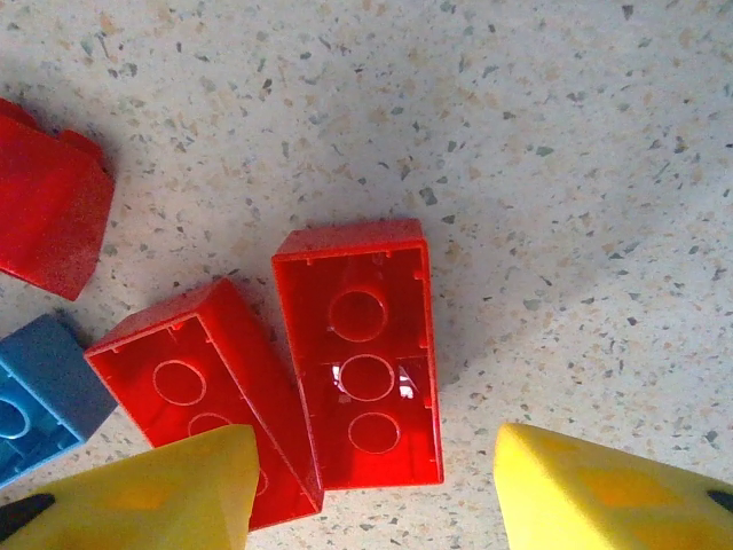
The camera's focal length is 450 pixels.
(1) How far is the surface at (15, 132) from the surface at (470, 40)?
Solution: 0.098 m
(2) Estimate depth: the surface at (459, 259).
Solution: 0.114 m
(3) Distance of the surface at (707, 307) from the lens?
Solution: 0.116 m
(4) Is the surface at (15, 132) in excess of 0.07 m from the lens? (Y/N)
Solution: Y
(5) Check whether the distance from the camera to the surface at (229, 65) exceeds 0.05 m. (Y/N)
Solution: Y
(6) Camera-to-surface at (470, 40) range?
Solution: 0.095 m
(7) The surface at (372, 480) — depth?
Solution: 0.112 m
